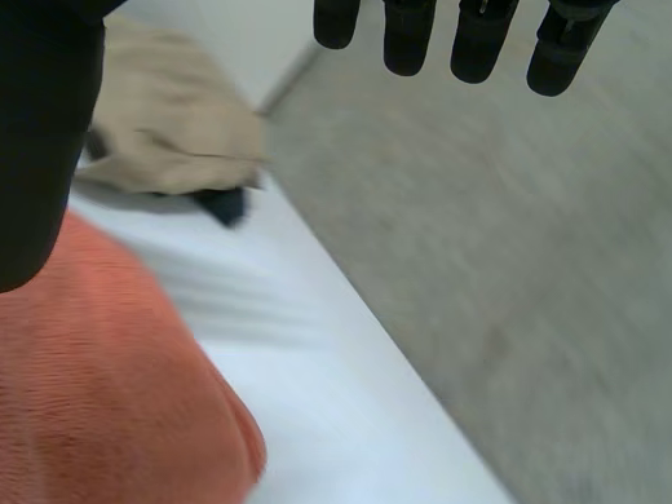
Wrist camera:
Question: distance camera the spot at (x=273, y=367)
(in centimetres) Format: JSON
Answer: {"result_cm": 43.2}

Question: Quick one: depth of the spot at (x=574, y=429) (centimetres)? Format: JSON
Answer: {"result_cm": 58.7}

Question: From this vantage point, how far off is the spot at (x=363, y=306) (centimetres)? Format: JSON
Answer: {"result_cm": 74.6}

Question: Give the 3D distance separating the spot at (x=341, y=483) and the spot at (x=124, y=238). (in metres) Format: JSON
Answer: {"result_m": 0.258}

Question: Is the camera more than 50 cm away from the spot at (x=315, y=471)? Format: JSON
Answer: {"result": false}

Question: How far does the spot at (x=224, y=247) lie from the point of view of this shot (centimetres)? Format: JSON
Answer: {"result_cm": 53.3}

